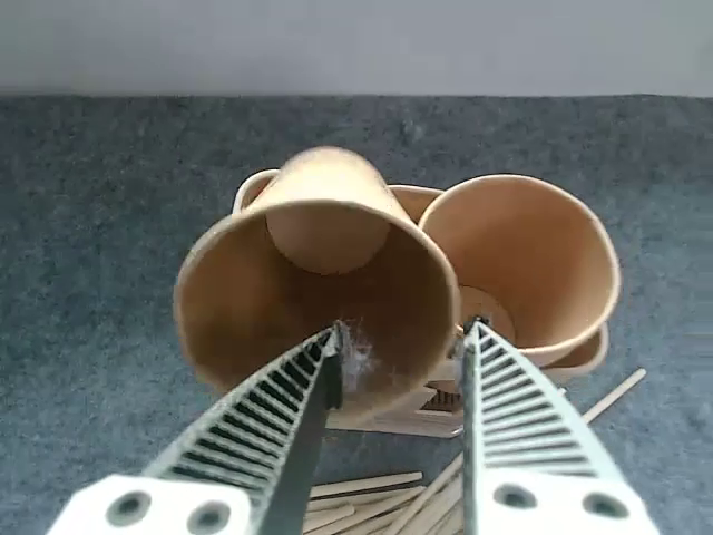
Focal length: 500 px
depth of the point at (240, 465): 0.087 m
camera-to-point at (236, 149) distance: 0.408 m
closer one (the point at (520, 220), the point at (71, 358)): The point at (520, 220)
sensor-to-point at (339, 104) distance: 0.445 m
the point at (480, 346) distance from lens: 0.121 m
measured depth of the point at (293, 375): 0.117 m
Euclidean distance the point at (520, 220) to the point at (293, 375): 0.130 m
